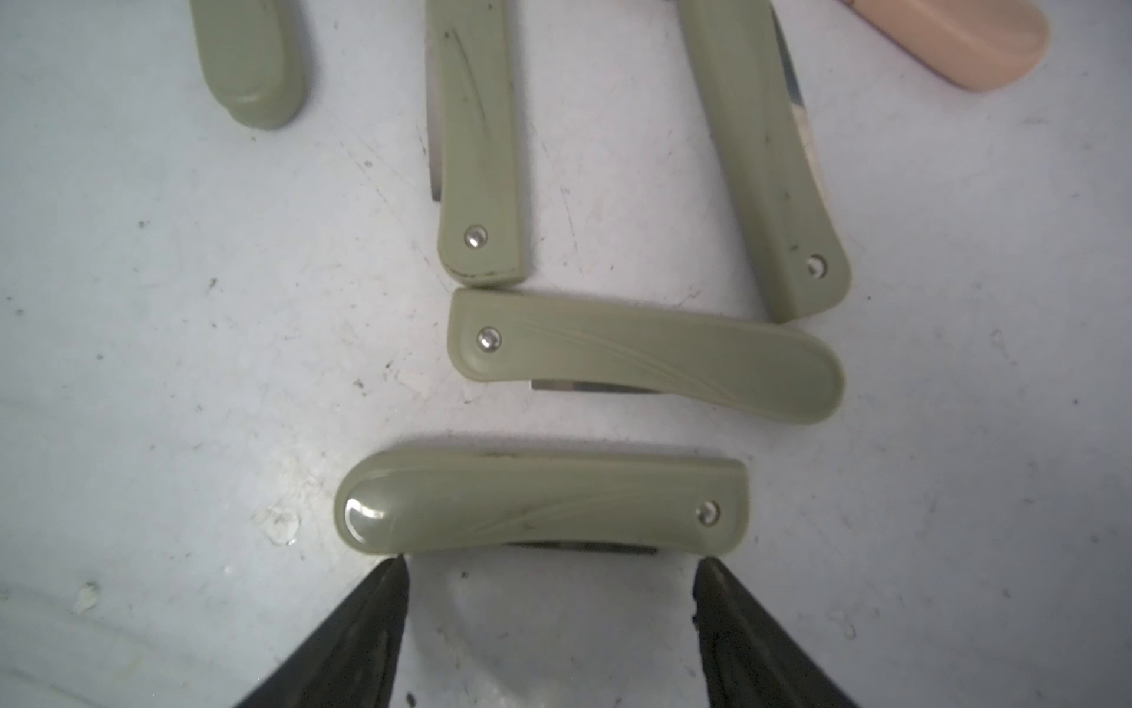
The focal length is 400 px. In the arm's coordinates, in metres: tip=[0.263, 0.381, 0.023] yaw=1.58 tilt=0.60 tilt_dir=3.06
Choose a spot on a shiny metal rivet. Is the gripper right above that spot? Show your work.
Shiny metal rivet: pixel (489, 340)
Going straight down, the gripper lands at: (552, 572)
Offset right in the picture ≈ -0.017 m
Offset up in the picture ≈ 0.053 m
Picture right, in the arm's axes = (cos(yaw), sin(yaw)) = (cos(1.58), sin(1.58)) = (-0.009, 1.000)
Picture up, in the arm's axes = (-sin(yaw), cos(yaw)) = (-1.000, -0.009)
Move = offset right × picture right + offset up × picture up = -0.017 × (-0.009, 1.000) + 0.053 × (-1.000, -0.009) = (-0.053, -0.017) m
Goal = tip + move = (0.263, 0.381) + (-0.053, -0.017) = (0.210, 0.364) m
Distance to move = √((-0.053)² + (-0.017)²) = 0.056 m
Lined up (within 0.02 m)? 0.056 ≥ 0.02, so no
